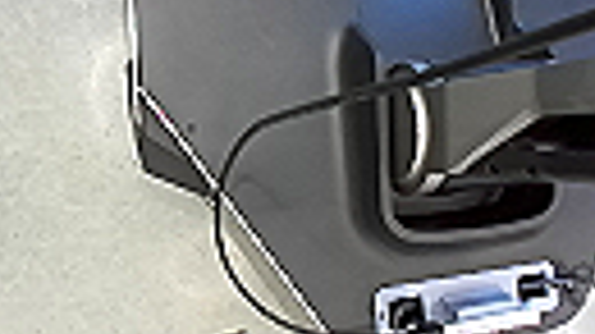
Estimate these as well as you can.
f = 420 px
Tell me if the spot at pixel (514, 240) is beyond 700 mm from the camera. No.
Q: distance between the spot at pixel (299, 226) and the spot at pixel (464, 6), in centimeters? 34.1 cm.
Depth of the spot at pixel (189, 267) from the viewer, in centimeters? 68.7 cm.
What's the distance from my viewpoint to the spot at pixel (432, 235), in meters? 0.417 m.
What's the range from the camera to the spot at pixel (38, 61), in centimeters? 64.2 cm.
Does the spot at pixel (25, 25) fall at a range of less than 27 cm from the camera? No.
